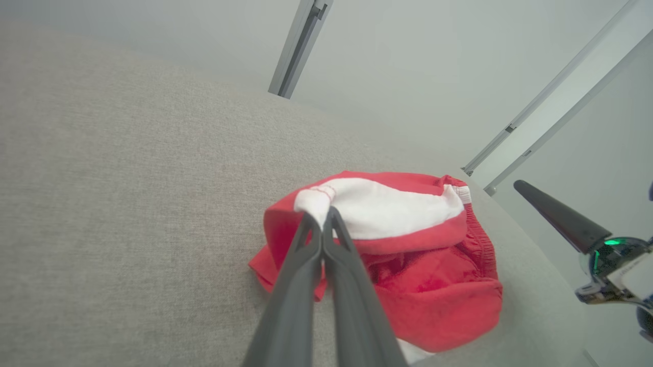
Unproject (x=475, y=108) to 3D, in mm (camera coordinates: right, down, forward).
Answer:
(566, -331, 947)

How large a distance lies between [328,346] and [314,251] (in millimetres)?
105

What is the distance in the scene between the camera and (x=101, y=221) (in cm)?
12.9

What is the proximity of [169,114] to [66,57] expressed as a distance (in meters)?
0.11

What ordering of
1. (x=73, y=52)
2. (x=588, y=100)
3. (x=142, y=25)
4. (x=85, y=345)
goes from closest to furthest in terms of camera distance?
(x=85, y=345)
(x=73, y=52)
(x=142, y=25)
(x=588, y=100)

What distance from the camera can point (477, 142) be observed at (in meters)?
1.12

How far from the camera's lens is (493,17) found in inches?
27.58

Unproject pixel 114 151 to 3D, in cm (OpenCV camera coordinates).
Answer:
(-14.1, -2.9, 16.2)

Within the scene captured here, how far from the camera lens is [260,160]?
0.23 m

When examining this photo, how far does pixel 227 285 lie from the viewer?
143 mm

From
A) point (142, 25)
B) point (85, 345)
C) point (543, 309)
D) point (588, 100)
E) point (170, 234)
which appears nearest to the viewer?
point (85, 345)

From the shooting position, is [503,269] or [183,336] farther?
[503,269]

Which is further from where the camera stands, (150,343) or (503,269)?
(503,269)

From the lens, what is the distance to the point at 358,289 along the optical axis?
0.220ft

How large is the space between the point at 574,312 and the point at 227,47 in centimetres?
82.6

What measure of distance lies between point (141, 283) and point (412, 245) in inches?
5.88

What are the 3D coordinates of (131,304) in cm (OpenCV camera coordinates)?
(-9.2, 5.2, 11.4)

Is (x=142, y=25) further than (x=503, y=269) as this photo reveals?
Yes

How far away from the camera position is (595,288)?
0.19 m

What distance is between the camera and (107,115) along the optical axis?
0.18m

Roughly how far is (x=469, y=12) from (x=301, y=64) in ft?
1.61

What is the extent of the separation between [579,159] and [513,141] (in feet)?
0.82

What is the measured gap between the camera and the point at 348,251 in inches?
3.14
